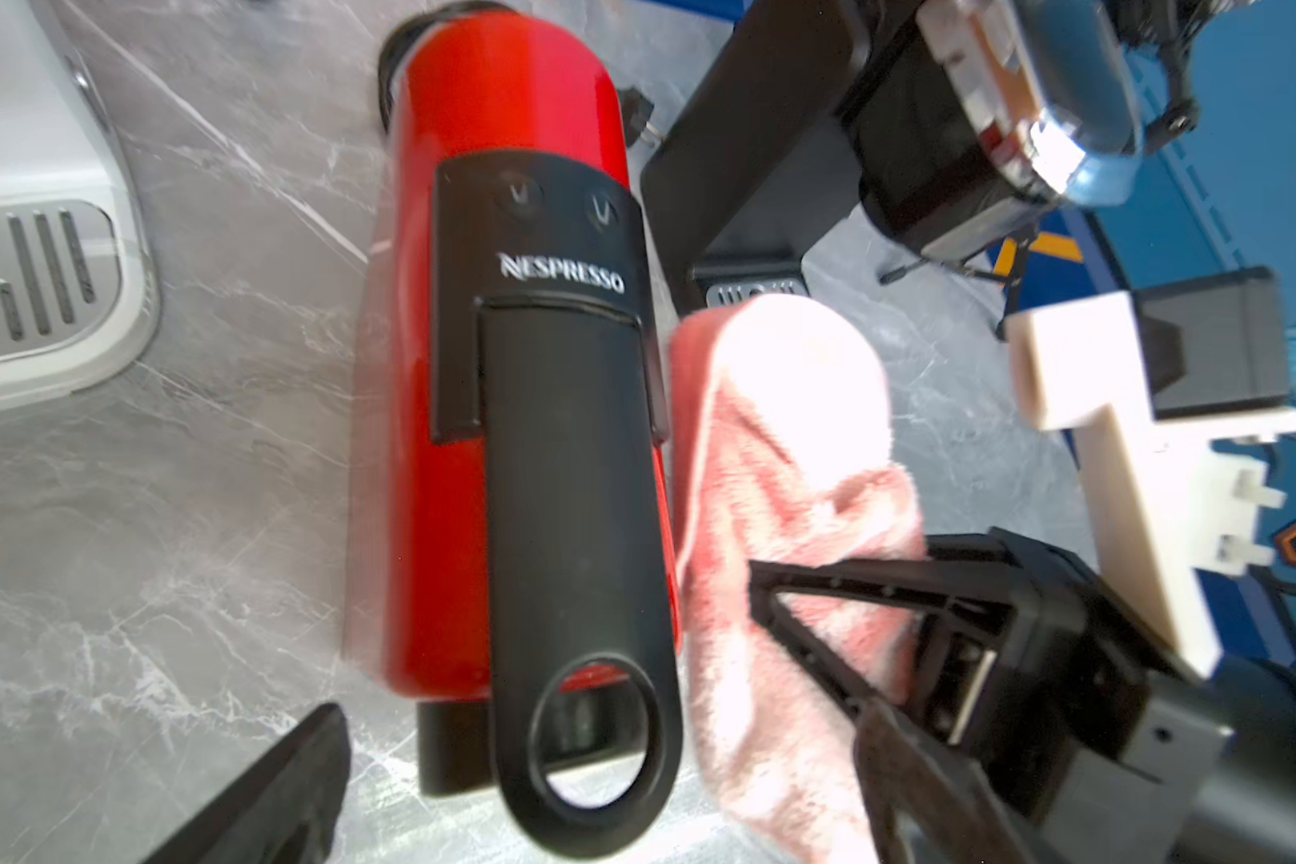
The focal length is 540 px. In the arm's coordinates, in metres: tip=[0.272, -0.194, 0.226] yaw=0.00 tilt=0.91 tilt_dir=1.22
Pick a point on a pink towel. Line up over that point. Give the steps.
Pink towel: pixel (791, 483)
Where the gripper would land: (440, 676)
Gap right in the picture ~ 0.071 m
Gap up in the picture ~ 0.056 m
Picture right, in the arm's axes = (cos(yaw), sin(yaw)) = (cos(0.00), sin(0.00)) = (1.000, 0.000)
Picture up, in the arm's axes = (-sin(yaw), cos(yaw)) = (0.000, 1.000)
Move = gap right * picture right + gap up * picture up = 0.071 * (1.000, 0.000) + 0.056 * (0.000, 1.000) = (0.071, 0.056) m
Goal = tip + move = (0.272, -0.194) + (0.071, 0.056) = (0.343, -0.138) m
Length of the move = sqrt(0.071**2 + 0.056**2) = 0.090 m
Lined up to begin with (within 0.02 m)? 0.090 >= 0.02, so no
